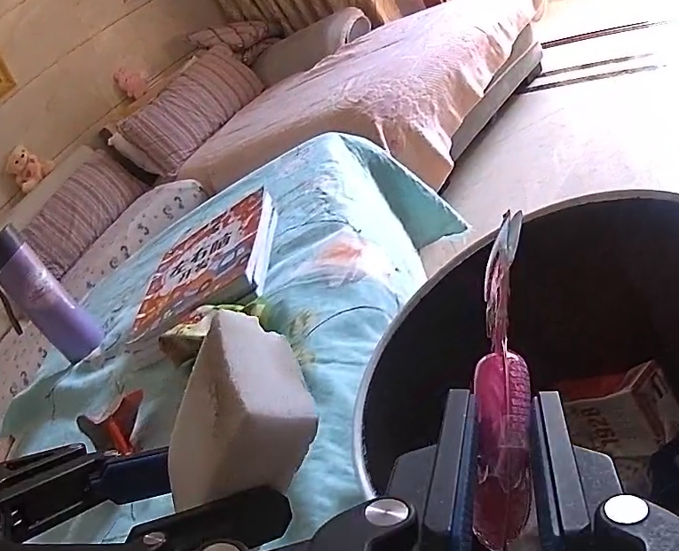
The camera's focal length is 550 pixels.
<question>distance from camera to the spot at pixel (429, 76)? Give it in inches. Answer in JSON.</question>
<answer>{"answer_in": 56}</answer>
<question>How far away from the viewer does the red-and-white carton sit? Give it in inches. Answer in JSON.</question>
<answer>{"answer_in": 10}</answer>
<question>distance from camera to the spot at pixel (370, 412)? Give it in inches. Answer in JSON.</question>
<answer>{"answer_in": 10}</answer>
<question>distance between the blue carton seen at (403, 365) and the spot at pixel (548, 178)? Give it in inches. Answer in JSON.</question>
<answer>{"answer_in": null}</answer>
<question>Find the real distance, not the image one, between the purple bottle seen at (38, 300) and the spot at pixel (401, 108). Give it in inches. Answer in JSON.</question>
<answer>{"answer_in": 40}</answer>
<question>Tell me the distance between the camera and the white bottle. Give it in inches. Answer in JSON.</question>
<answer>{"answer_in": null}</answer>
